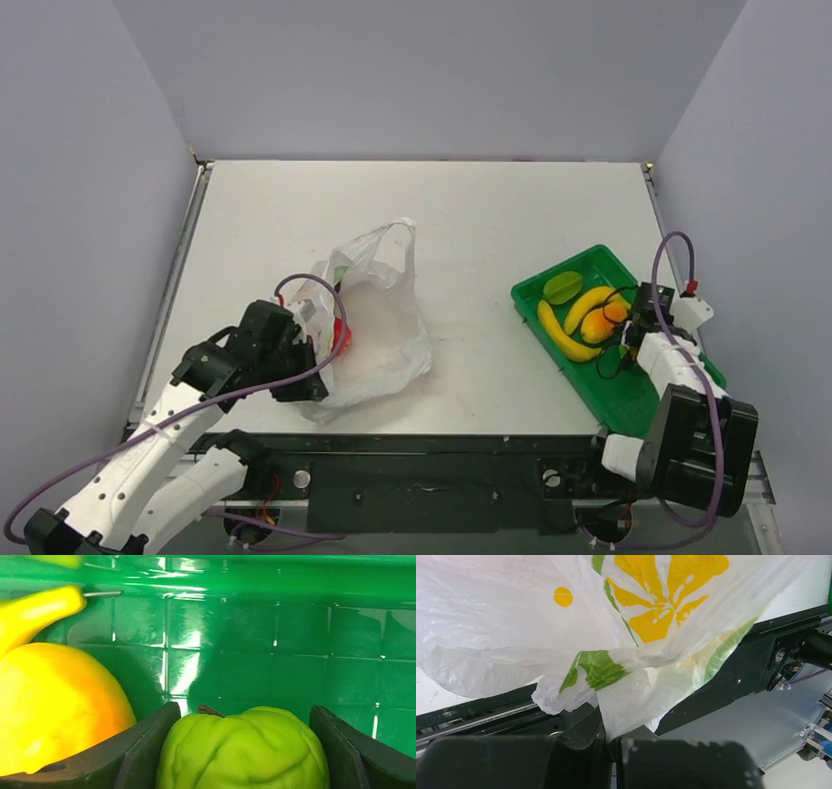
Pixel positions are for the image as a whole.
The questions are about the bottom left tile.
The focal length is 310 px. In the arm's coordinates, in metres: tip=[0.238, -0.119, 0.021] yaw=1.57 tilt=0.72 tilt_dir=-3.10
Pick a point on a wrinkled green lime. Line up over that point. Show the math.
Wrinkled green lime: at (243, 777)
Going straight down, the gripper lands at: (244, 710)
Gap right in the picture ~ 0.003 m
Gap up in the picture ~ -0.002 m
Picture right, in the arm's axes = (cos(yaw), sin(yaw)) = (cos(1.57), sin(1.57)) = (0.001, 1.000)
Picture up, in the arm's axes = (-sin(yaw), cos(yaw)) = (-1.000, 0.001)
Move = gap right * picture right + gap up * picture up = 0.003 * (0.001, 1.000) + (-0.002) * (-1.000, 0.001) = (0.002, 0.003) m
Goal = tip + move = (0.238, -0.119) + (0.002, 0.003) = (0.240, -0.116) m
Distance to move = sqrt(0.002**2 + 0.003**2) = 0.004 m
Lined up to begin with (within 0.02 m)? 0.004 < 0.02, so yes
